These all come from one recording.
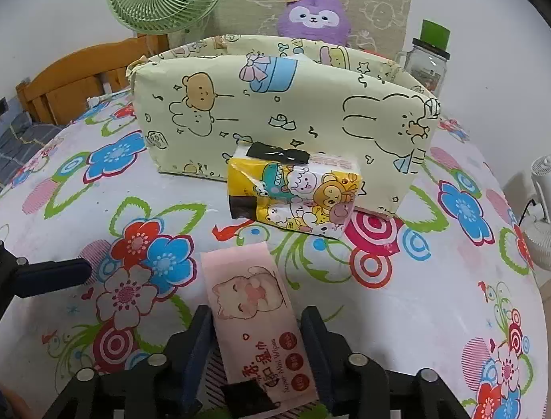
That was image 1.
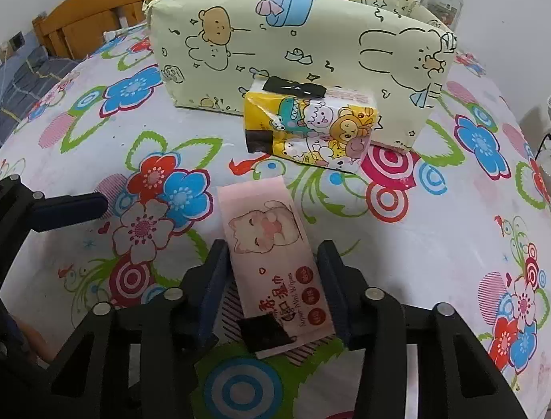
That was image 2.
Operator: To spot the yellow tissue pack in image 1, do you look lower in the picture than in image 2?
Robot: Yes.
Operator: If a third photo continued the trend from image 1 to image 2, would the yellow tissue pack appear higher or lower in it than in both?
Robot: Higher.
